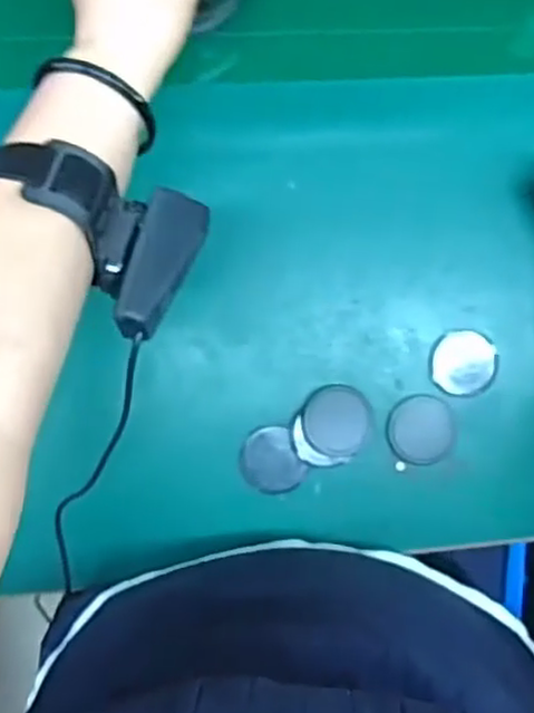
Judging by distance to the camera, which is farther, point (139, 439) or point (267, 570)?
point (139, 439)

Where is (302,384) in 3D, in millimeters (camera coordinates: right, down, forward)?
(27, 22, 565)

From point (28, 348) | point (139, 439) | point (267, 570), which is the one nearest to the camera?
point (28, 348)

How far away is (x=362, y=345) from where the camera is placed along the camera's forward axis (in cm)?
56.6

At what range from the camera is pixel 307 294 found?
56.5 centimetres

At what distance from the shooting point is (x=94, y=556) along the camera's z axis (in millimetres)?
541

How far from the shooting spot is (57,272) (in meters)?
0.345

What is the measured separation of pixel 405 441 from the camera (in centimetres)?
56.6

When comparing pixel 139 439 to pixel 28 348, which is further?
pixel 139 439

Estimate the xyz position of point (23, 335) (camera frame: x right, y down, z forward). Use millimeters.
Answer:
(-97, -7, 324)

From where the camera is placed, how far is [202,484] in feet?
1.837

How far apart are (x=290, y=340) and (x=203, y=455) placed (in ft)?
0.340

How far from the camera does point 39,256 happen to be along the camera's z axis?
1.114ft

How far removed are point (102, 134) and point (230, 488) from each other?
0.893ft

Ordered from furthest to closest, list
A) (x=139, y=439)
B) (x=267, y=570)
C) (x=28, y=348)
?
(x=139, y=439), (x=267, y=570), (x=28, y=348)

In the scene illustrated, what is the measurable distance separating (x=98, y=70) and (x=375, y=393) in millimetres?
286

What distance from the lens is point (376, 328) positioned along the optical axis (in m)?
0.567

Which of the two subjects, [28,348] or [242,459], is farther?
[242,459]

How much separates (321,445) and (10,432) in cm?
28.7

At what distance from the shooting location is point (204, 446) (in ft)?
1.839

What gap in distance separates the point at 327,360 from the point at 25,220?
0.893 feet

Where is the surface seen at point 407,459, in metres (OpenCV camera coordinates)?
(0.105, 0.077, 0.567)

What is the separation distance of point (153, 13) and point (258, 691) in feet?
1.084
